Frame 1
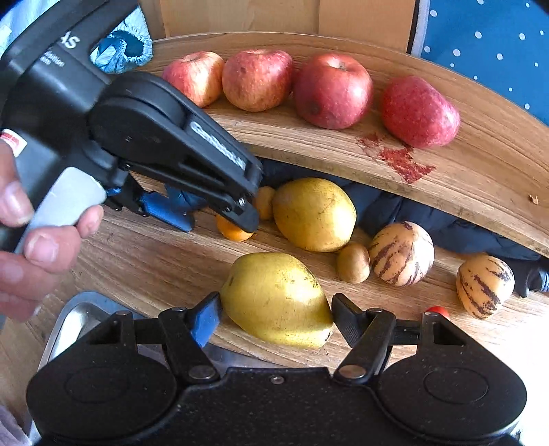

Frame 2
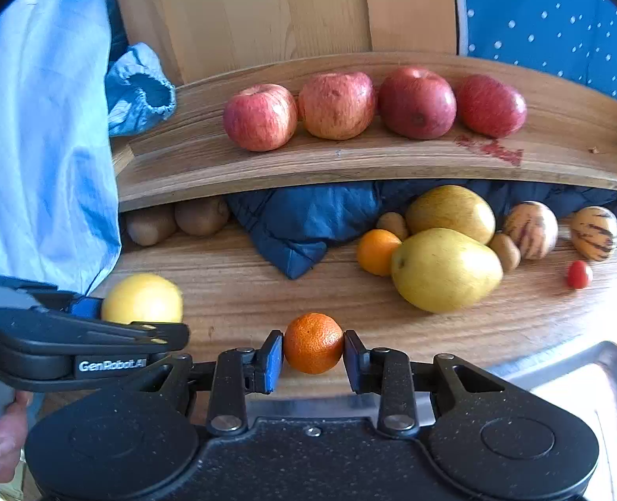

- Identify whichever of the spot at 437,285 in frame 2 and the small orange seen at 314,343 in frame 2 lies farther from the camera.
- the spot at 437,285 in frame 2
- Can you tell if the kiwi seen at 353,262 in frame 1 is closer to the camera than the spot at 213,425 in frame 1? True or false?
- false
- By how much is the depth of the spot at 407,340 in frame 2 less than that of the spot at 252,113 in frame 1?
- 0.040 metres
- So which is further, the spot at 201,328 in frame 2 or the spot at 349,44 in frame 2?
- the spot at 349,44 in frame 2
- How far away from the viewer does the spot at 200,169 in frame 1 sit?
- 0.115 metres
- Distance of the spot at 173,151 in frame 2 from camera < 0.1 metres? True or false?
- false
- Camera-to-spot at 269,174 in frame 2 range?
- 0.218 metres
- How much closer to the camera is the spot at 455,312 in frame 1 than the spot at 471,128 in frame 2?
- 0.055 metres
